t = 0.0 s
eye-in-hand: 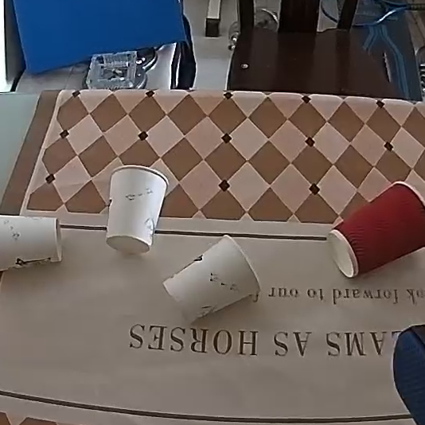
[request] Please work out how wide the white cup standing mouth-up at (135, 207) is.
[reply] 6.0 centimeters
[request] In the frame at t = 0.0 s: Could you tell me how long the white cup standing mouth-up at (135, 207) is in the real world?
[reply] 10.5 centimeters
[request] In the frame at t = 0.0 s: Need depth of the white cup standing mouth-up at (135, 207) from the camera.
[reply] 57.2 centimeters
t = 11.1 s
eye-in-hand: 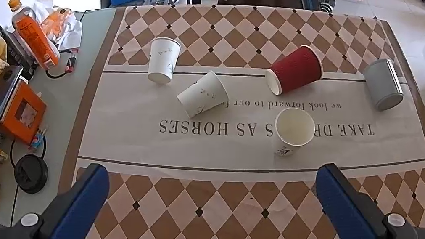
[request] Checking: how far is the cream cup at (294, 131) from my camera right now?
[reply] 44.2 centimeters
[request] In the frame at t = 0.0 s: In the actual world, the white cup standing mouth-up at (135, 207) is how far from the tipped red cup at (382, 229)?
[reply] 28.7 centimeters
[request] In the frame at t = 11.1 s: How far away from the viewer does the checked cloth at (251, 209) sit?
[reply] 43.8 centimeters
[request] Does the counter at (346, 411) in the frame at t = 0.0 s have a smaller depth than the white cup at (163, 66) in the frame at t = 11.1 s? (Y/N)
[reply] Y
